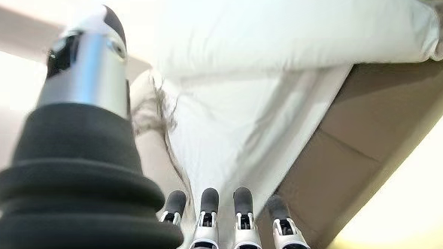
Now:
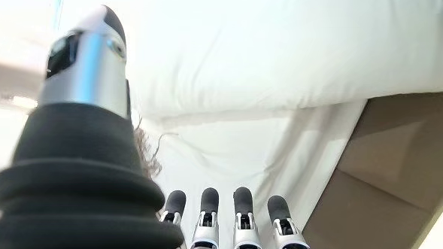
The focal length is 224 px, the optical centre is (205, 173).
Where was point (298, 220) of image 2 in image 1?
[282, 171]
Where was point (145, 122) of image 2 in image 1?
[167, 82]
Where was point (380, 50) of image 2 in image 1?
[345, 22]
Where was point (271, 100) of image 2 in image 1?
[264, 62]
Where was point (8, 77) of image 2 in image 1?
[45, 34]
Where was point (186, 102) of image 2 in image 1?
[199, 63]
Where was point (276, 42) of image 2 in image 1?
[270, 11]
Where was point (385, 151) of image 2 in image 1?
[358, 113]
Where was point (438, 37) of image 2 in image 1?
[392, 12]
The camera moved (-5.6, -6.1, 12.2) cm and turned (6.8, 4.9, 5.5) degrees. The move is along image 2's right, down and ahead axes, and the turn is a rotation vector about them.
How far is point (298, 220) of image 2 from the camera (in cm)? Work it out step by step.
Match in image 1: (282, 171)
Lens distortion: small
Without the rotation = (282, 171) rotated by (-6.8, -4.9, -5.5) degrees = (262, 191)
Parallax in x = 262 − 298 = -36 px
Pixels from centre = 262 − 205 = 57 px
Depth = (focal length × move right − pixels from centre × move ahead) / parallax = (224 × (-5.6) − 57 × 12.2) / (-36) = (-1254.4 − 695.4) / (-36) = -1949.8 / (-36) = 54.2 cm
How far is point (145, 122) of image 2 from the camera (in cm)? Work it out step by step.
Match in image 1: (167, 82)
Lens distortion: small
Without the rotation = (167, 82) rotated by (-6.8, -4.9, -5.5) degrees = (142, 115)
Parallax in y = 115 − 122 = -7 px, too small to triangulate
Estimated depth ≈ 109.7 cm
